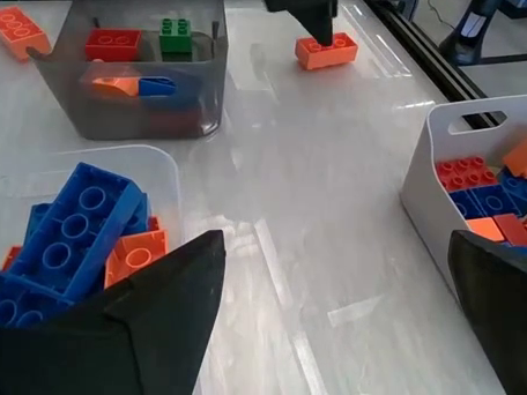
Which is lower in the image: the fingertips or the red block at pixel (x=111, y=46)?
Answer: The fingertips.
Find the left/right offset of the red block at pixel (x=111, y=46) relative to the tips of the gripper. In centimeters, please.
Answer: Left by 20 centimeters.
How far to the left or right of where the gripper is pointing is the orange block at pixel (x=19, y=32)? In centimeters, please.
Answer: Left by 30 centimeters.
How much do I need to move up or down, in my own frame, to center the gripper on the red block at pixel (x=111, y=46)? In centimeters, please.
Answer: Up by 6 centimeters.
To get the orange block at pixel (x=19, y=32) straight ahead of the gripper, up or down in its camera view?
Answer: Up.
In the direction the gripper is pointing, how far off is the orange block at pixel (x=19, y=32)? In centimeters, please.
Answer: 32 centimeters.
